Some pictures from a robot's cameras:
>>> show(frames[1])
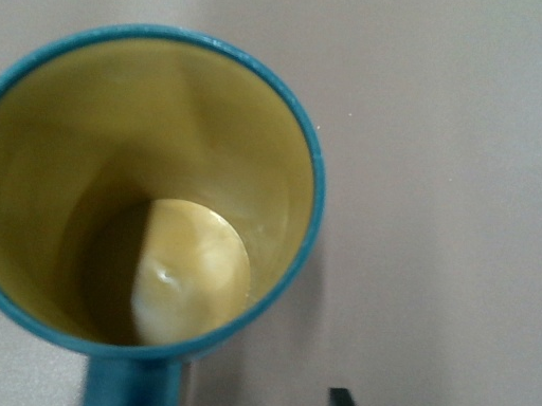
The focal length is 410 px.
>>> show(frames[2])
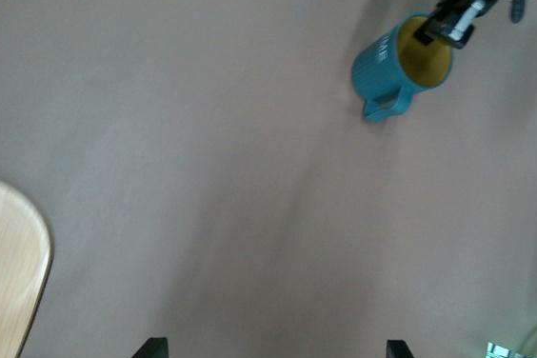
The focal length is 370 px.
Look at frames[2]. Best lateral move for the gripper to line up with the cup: right.
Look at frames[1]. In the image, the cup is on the left.
